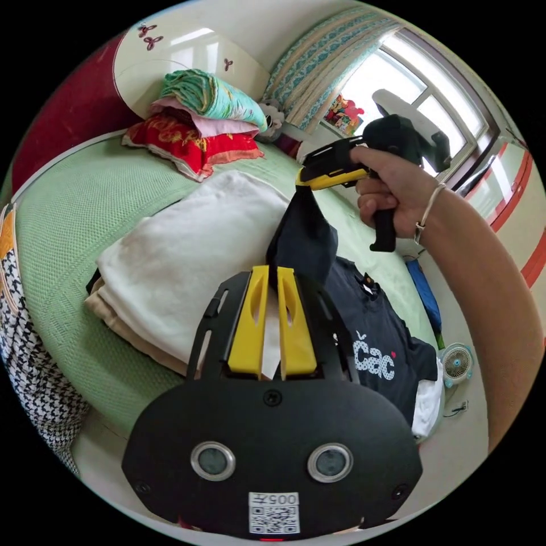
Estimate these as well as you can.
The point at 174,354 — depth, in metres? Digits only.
0.131
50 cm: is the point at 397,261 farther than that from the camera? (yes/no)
yes
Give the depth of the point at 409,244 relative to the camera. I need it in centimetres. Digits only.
137.8
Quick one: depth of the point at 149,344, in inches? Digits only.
5.0
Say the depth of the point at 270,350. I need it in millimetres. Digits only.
196
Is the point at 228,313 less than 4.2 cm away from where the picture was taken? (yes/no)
no
